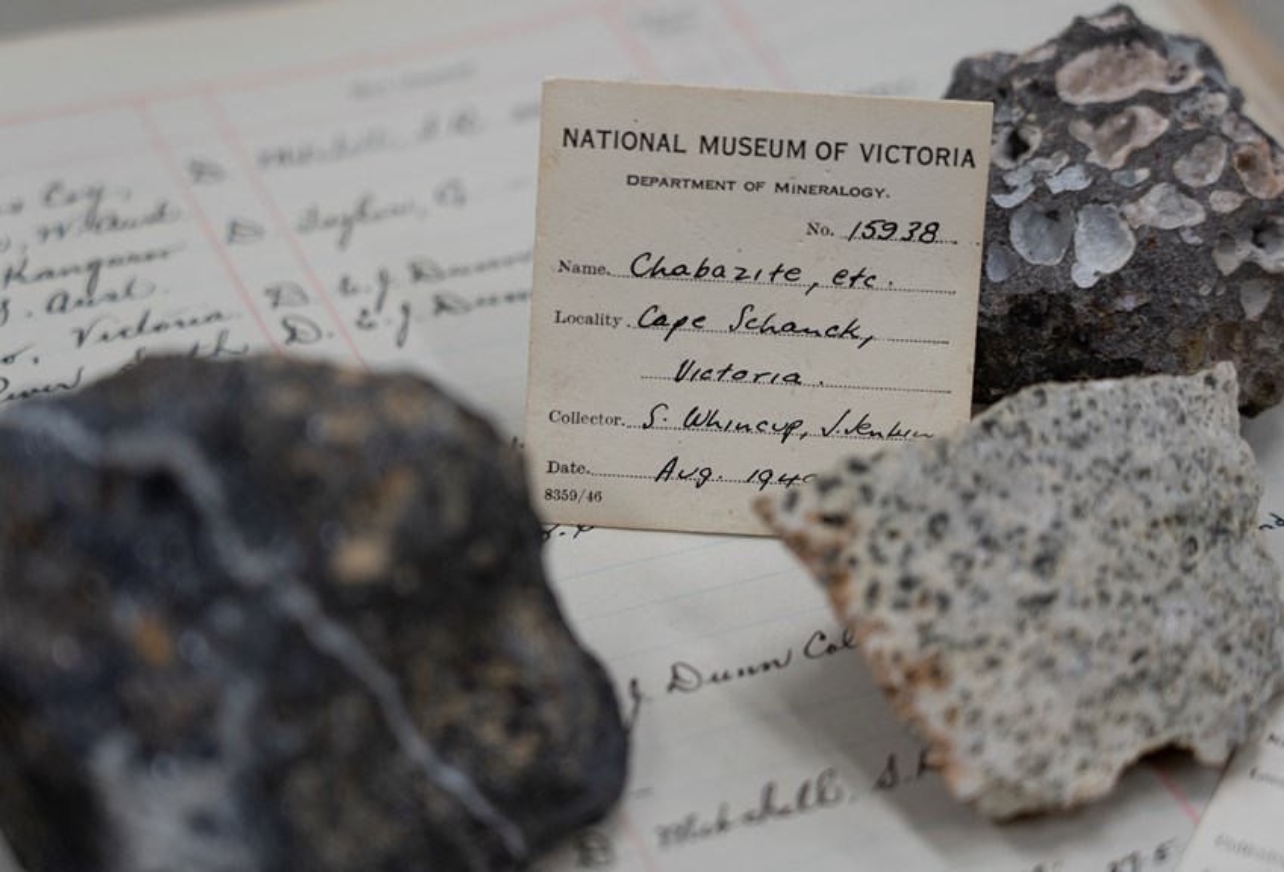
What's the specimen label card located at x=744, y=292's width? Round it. 0.07m
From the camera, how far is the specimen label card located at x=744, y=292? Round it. 0.42m
